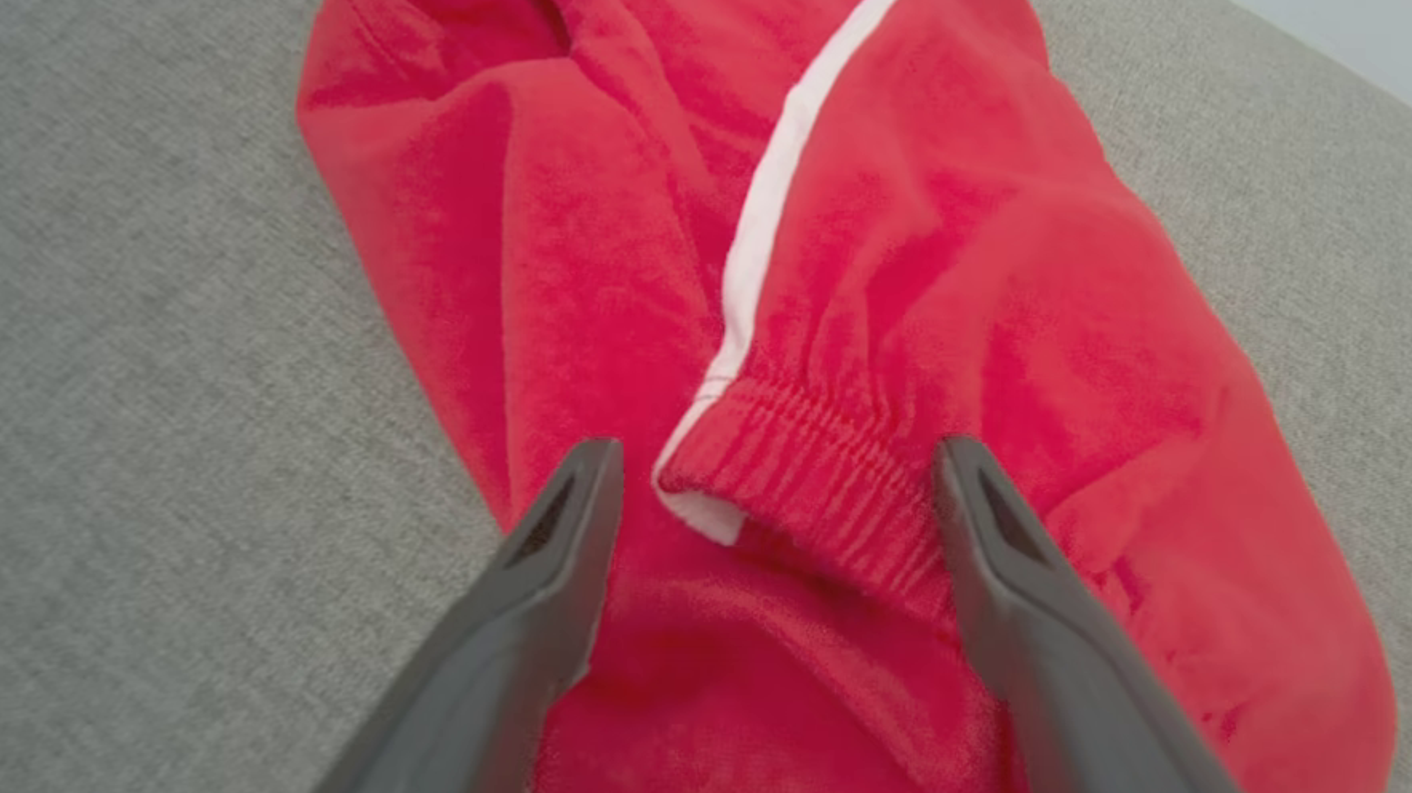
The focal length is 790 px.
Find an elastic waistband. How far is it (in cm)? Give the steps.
Position in the image: (819, 483)
Endpoints: (807, 554), (872, 428)
Size in the image = √((872 - 807)² + (554 - 428)²) = 142 px
Physical size ≈ 2.1 cm
Depth = focal length · physical size / size in the image = 790 · 2.1 / 142 = 11.7 cm
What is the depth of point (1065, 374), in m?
0.13
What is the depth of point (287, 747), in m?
0.11
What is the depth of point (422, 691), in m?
0.07
